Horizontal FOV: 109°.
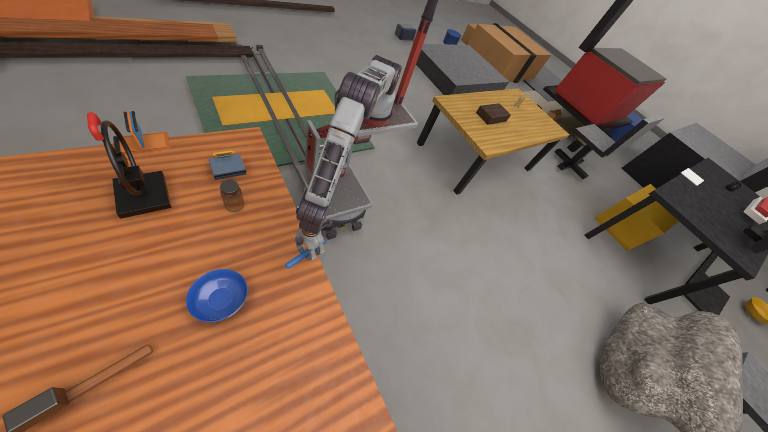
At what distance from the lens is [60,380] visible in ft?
2.47

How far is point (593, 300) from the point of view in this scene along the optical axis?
2.44 metres

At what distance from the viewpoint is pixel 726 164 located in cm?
335.4

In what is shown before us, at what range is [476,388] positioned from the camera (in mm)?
1773

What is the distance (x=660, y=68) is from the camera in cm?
481.0

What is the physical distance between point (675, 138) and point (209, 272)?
16.513 ft

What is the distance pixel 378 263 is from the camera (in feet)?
6.84

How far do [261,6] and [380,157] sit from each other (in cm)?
295.5

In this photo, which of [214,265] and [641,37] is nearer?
[214,265]

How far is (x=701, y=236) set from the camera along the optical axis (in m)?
2.16

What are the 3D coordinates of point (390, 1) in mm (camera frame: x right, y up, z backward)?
(123, 4074, -5235)

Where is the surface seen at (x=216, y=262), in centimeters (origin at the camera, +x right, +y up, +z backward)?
(-62.8, -17.4, -103.3)

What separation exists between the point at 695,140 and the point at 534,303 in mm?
3477

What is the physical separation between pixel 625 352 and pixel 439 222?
1.61m

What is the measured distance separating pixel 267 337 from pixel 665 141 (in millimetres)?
4929

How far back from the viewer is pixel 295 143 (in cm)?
251.0

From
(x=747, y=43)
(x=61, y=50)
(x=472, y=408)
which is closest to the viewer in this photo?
(x=472, y=408)

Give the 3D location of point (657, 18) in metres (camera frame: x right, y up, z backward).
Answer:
(4.644, 3.354, -4.680)

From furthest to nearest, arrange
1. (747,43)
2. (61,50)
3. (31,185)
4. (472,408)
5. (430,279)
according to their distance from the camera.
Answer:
(747,43), (61,50), (430,279), (472,408), (31,185)

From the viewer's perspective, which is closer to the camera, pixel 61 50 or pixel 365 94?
pixel 365 94

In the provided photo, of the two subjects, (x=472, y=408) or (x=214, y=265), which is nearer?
(x=214, y=265)

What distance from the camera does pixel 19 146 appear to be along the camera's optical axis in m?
1.86

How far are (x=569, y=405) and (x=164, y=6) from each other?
5.48m
